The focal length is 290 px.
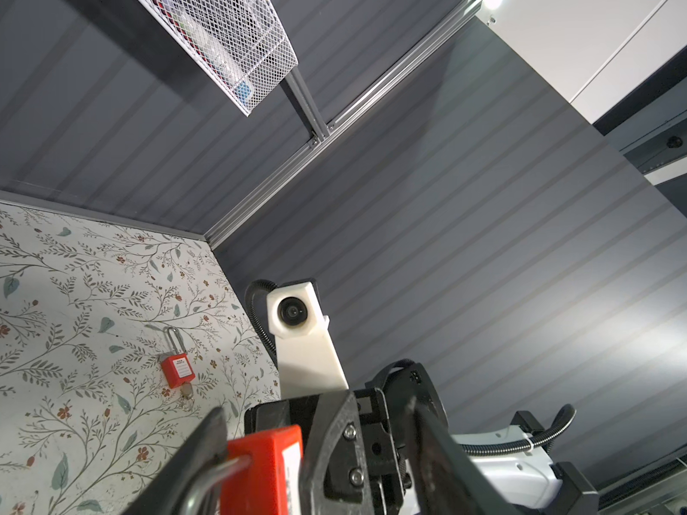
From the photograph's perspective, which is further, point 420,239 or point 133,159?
point 420,239

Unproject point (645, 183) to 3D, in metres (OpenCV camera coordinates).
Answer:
(0.640, -0.147, 0.678)

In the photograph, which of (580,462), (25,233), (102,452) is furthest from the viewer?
(580,462)

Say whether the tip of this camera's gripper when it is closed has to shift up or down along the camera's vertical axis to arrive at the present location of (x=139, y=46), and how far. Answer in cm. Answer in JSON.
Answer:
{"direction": "up", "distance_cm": 32.8}

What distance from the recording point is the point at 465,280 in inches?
28.98

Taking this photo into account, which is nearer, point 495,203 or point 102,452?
point 102,452

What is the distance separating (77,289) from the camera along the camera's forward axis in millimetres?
402

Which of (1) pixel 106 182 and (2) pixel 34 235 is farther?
(1) pixel 106 182

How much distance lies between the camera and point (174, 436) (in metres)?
0.41

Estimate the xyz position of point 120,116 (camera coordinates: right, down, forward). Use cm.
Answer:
(-36.1, -21.3, 43.5)

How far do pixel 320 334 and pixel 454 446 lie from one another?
5.28 inches

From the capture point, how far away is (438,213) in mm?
758

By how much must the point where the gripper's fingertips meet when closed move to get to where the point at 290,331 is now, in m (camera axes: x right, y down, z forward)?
(-0.027, -0.003, 0.104)

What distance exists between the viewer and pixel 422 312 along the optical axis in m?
0.75

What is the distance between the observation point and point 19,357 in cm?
29.6

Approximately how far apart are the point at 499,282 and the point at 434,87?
0.49 meters

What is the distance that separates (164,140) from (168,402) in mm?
435

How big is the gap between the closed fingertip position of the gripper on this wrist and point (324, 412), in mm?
77

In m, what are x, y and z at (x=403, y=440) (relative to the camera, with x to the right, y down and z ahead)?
(0.047, 0.138, 0.238)

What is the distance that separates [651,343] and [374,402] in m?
0.77

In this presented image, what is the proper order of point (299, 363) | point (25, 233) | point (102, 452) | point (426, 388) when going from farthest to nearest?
point (25, 233)
point (102, 452)
point (426, 388)
point (299, 363)

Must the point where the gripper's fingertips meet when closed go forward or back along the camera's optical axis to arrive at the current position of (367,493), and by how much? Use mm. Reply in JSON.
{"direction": "forward", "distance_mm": 59}

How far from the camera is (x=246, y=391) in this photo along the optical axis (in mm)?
599

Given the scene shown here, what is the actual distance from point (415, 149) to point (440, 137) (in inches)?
2.57

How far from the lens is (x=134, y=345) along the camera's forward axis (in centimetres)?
43.2

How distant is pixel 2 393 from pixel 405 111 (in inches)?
35.01

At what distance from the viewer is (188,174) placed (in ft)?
2.06
